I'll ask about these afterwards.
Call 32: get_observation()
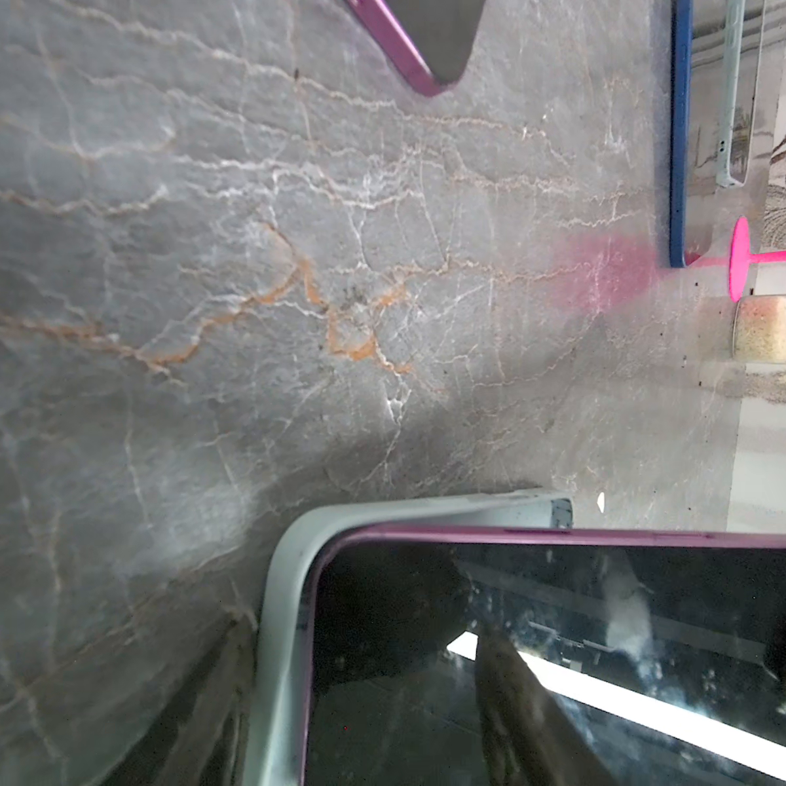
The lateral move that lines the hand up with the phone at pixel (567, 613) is 5.4 centimetres to the right.
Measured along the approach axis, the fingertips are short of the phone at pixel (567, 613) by 1.5 centimetres.
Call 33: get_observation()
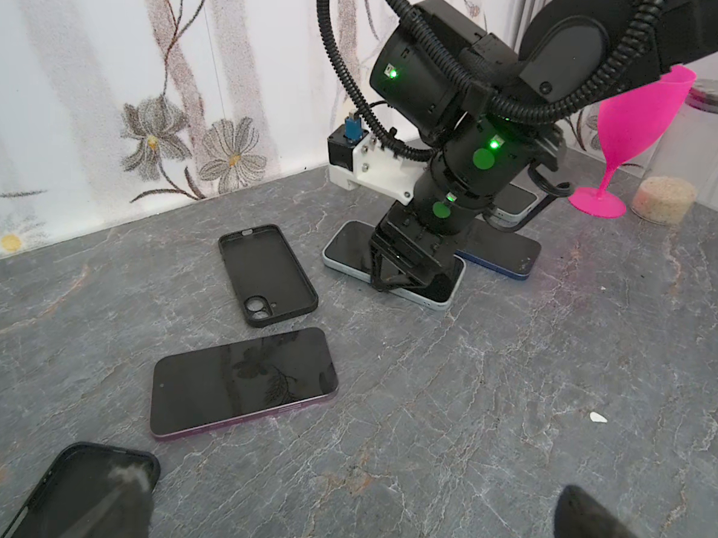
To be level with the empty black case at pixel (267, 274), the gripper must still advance 33.0 centimetres.
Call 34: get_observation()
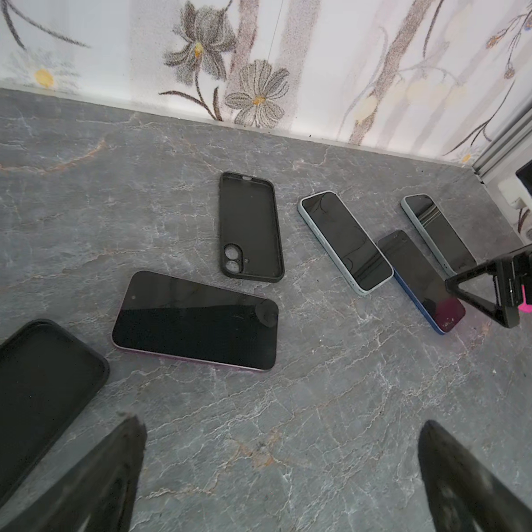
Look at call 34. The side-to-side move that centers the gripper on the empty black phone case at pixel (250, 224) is 3.4 centimetres to the left.
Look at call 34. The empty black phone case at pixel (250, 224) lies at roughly 36.8 centimetres from the camera.
